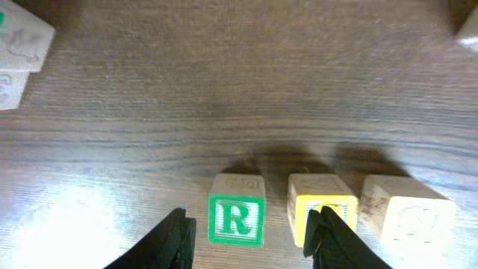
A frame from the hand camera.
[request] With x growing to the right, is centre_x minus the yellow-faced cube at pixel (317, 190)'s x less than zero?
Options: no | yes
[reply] yes
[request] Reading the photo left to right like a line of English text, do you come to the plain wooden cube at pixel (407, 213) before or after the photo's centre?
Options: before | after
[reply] after
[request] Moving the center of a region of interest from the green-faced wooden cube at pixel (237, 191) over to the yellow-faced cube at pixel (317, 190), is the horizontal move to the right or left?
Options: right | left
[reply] right
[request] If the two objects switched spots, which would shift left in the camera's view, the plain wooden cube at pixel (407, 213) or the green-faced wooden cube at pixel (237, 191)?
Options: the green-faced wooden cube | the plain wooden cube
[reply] the plain wooden cube
